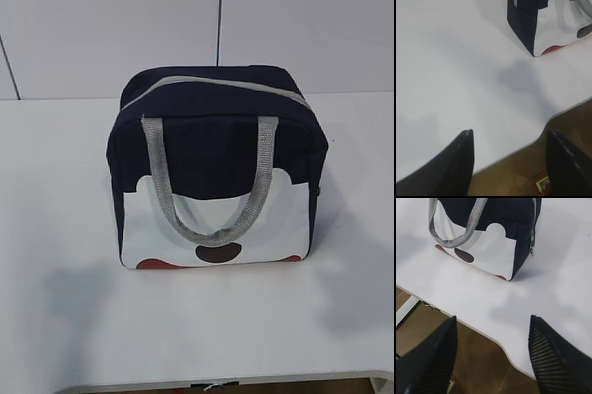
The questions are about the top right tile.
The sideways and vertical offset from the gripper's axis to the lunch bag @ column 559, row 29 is 105 mm to the right and 43 mm up.
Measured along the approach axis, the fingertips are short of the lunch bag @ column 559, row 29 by 334 mm.
